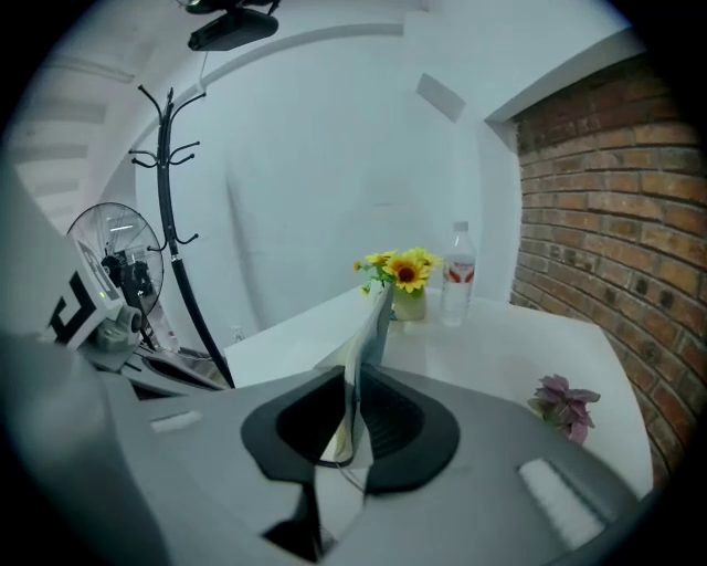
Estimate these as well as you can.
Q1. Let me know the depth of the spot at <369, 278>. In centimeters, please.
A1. Estimated at 43.2 cm.

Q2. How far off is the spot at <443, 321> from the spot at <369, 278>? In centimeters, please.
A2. Approximately 21.2 cm.

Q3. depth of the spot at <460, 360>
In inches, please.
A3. Estimated at 9.6 in.

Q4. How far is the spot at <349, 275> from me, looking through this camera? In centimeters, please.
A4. Maybe 81.3 cm.

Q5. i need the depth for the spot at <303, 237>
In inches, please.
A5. About 30.8 in from the camera.

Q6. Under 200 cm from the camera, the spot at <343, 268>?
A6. yep

